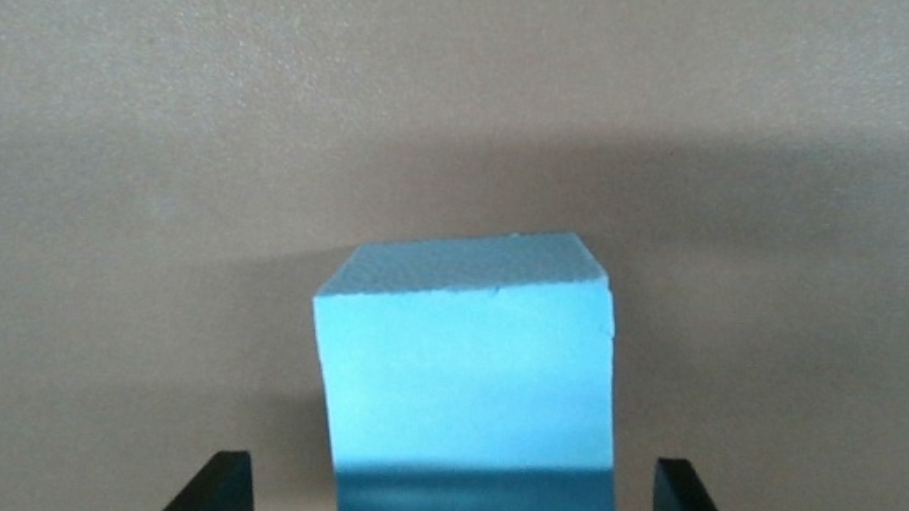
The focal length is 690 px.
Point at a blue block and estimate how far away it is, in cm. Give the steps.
Location: (465, 400)
Edges: (327, 413), (612, 394)
Apparent size = sqrt((612 - 327)^2 + (413 - 394)^2) = 286 px
Real size ≈ 5.4 cm
Distance from the camera = focal length * real size / apparent size = 690 * 5.4 / 286 = 13.0 cm
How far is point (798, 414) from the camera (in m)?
0.20
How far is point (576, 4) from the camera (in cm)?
18.1
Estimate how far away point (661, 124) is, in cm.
18.6
